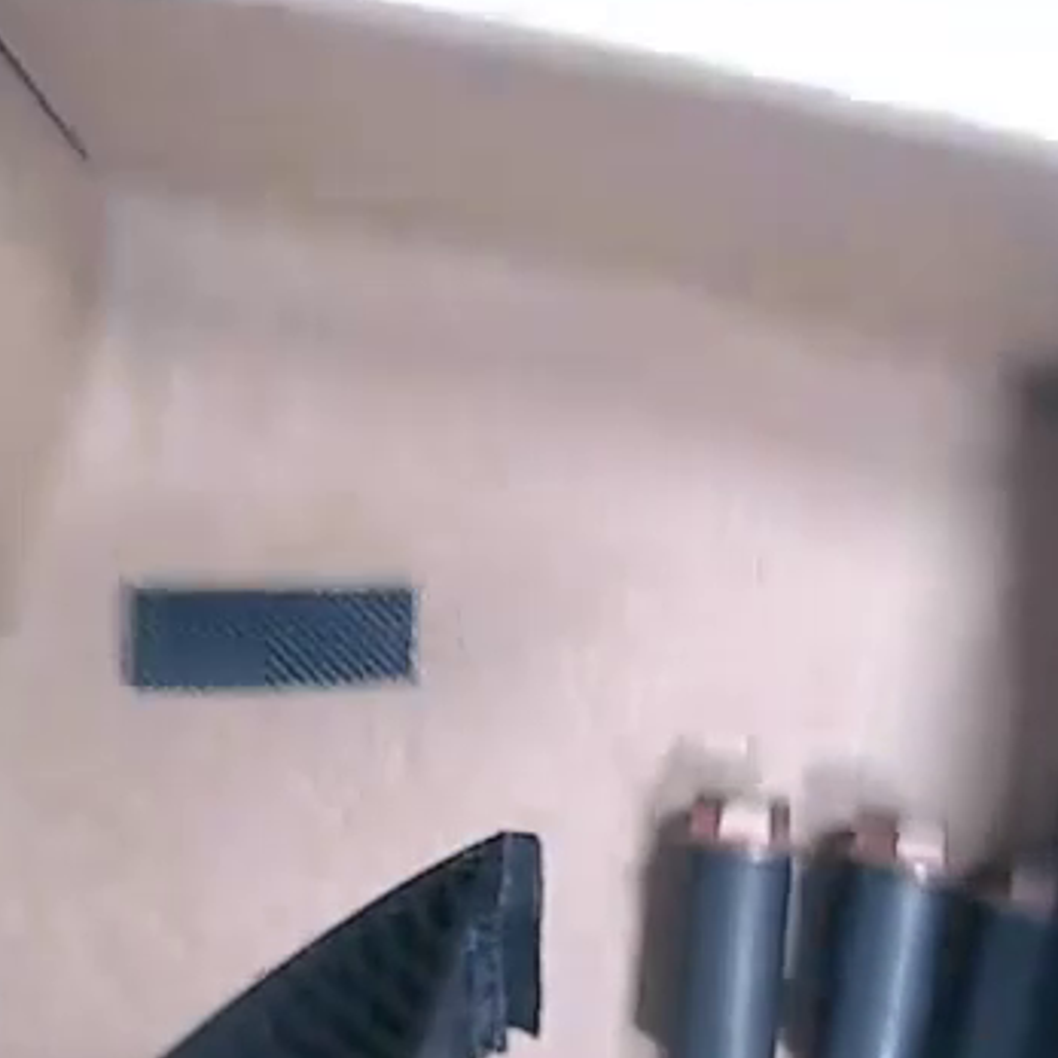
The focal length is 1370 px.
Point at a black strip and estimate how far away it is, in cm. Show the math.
Pixel: (272, 635)
Edges: (126, 639), (415, 636)
Apparent span = sqrt((415 - 126)^2 + (639 - 636)^2) = 289 px
Physical span ≈ 5.1 cm
Distance = focal length * physical span / apparent span = 1370 * 5.1 / 289 = 24.2 cm
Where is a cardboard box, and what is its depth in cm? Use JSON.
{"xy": [550, 321], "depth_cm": 25.1}
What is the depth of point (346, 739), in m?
0.243
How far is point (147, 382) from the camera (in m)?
0.249
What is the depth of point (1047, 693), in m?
0.245
